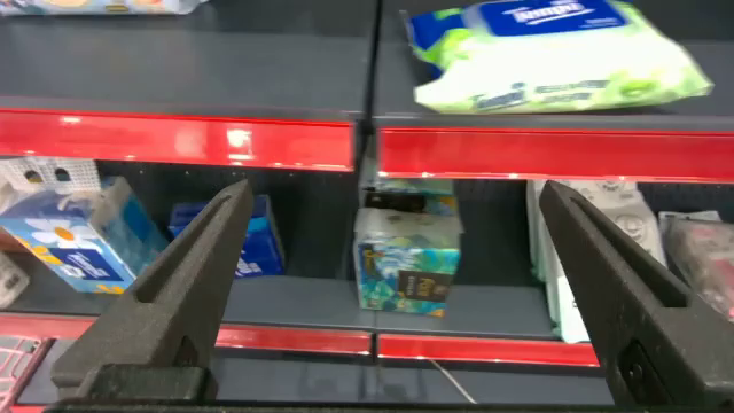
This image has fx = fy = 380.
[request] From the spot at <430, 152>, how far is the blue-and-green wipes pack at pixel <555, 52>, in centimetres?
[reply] It's about 10.9 centimetres.
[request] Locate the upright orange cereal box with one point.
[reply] This photo doesn't show any upright orange cereal box.
